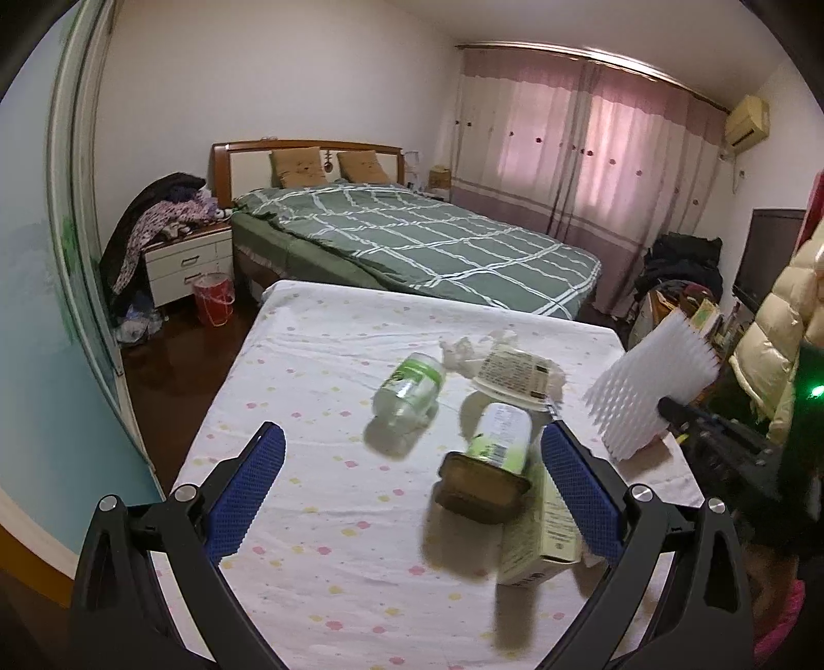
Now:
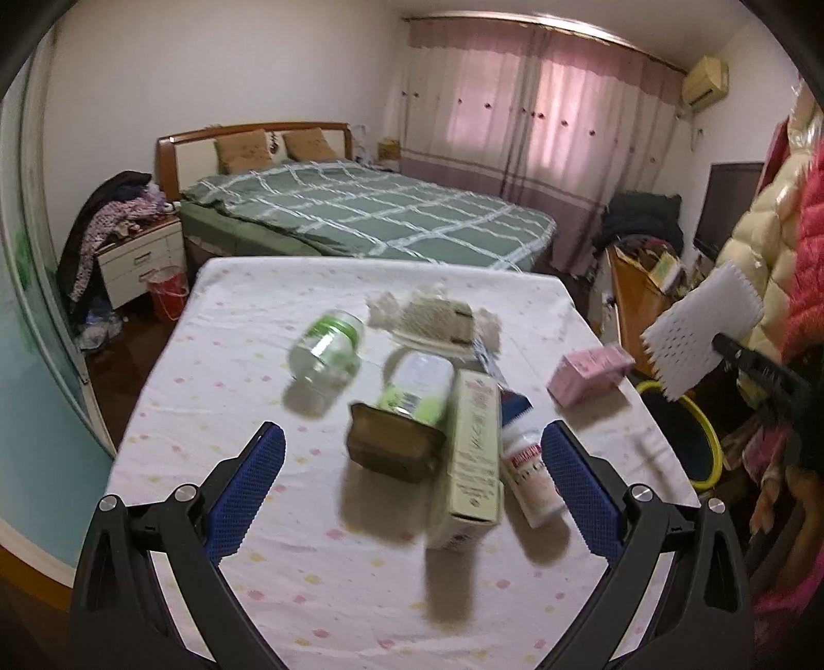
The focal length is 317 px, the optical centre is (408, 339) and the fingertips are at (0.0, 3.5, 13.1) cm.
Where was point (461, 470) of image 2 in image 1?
[550, 518]
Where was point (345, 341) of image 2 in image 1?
[430, 387]
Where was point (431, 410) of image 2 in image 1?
[517, 460]
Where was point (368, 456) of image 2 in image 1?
[460, 501]
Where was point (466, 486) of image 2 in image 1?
[554, 532]
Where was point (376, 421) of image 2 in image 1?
[471, 470]
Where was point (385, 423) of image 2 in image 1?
[479, 472]
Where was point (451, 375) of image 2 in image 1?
[530, 427]
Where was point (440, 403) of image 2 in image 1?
[523, 453]
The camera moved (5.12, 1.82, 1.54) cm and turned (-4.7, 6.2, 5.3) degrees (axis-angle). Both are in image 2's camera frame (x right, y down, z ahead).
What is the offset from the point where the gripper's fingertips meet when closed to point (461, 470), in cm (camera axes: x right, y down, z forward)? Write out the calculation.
In image 1: (550, 518)
Lens distortion: too large to triangulate
Depth by eye ~ 16.8 cm
Right of the camera ~ 3.0 cm
Down from the camera ~ 7.5 cm
Offset = (right, down, depth) - fingertips = (3.0, 7.5, 16.8) - (0.0, 3.5, 13.1) = (3.0, 4.0, 3.7) cm
Would the fingertips close on that exact spot? no
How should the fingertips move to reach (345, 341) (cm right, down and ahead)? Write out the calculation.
In image 1: (430, 387)
Lens distortion: small
Without the rotation = (430, 387) rotated by (4.7, -6.2, -5.3) degrees = (399, 360)
Shift in x = 399 - 345 = 54 px
Pixels from centre = 399 - 408 = -9 px
Depth = (focal length * move right - pixels from centre * move ahead) / shift = (317 * 5.12 - (-9) * 1.54) / 54 = (1623.04 - (-13.86)) / 54 = 1636.9 / 54 = 30.3 cm
Right of the camera = (x - centre x) * depth / focal length = (345 - 408) * 30.3 / 317 = -6.0 cm
Down from the camera = (y - centre y) * depth / focal length = (341 - 339) * 30.3 / 317 = 0.2 cm
Offset = (right, down, depth) - fingertips = (-6.0, 0.2, 30.3) - (0.0, 3.5, 13.1) = (-6.0, -3.3, 17.2) cm
Would the fingertips close on that exact spot? no
